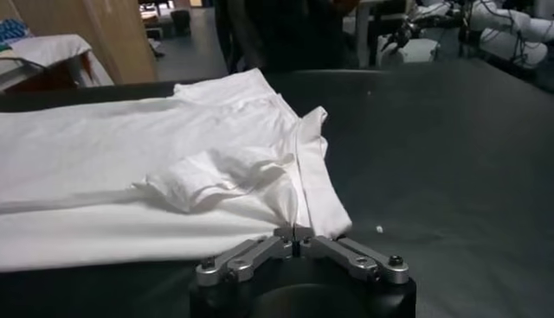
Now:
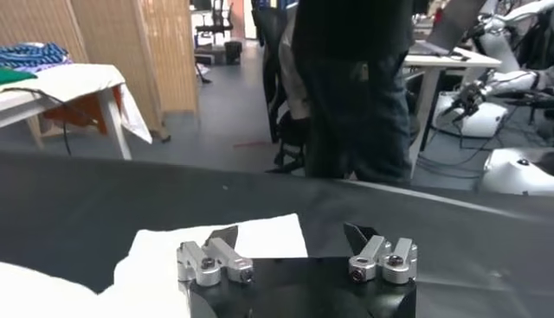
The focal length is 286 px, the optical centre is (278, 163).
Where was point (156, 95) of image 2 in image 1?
[114, 70]
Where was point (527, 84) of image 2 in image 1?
[443, 12]
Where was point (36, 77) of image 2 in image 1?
[11, 48]
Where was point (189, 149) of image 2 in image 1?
hidden
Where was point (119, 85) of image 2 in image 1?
[86, 52]
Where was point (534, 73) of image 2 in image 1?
[449, 4]
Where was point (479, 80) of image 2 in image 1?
[406, 15]
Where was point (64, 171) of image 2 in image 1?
[87, 95]
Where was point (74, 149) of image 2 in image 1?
hidden
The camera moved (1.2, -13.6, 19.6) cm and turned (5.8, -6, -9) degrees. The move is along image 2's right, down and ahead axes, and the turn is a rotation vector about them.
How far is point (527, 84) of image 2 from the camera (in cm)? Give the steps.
Same point in image 1: (443, 12)
Lens distortion: small
Corrected for the turn = (443, 12) rotated by (-5.8, 6, 9) degrees = (498, 68)
Disparity in x = 498 - 527 = -29 px
Pixels from centre = 498 - 278 = 220 px
Depth = (focal length · move right - pixels from centre · move ahead) / disparity = (286 · 1.2 - 220 · 19.6) / (-29) = (343.2 - 4312) / (-29) = -3968.8 / (-29) = 136.9 cm
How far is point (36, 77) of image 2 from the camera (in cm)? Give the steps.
Same point in image 1: (11, 48)
Lens distortion: small
Corrected for the turn = (11, 48) rotated by (-5.8, 6, 9) degrees = (87, 55)
Disparity in x = 87 - 36 = 51 px
Pixels from centre = 87 - 278 = -191 px
Depth = (focal length · move right - pixels from centre · move ahead) / disparity = (286 · 1.2 - (-191) · 19.6) / 51 = (343.2 - (-3743.6)) / 51 = 4086.8 / 51 = 80.1 cm
